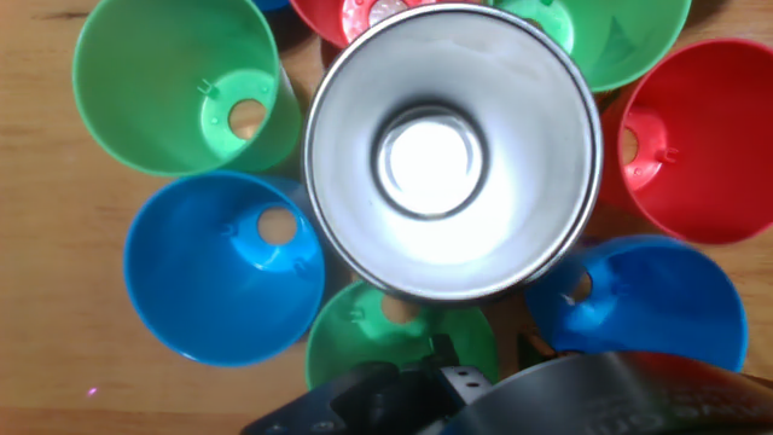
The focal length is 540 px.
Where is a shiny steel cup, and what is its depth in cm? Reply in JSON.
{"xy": [452, 140], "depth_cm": 29.5}
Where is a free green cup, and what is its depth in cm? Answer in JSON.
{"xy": [616, 34], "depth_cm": 24.7}
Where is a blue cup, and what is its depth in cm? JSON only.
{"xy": [226, 288], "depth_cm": 27.0}
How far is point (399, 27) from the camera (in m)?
0.17
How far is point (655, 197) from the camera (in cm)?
28.9
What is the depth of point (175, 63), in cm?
25.8
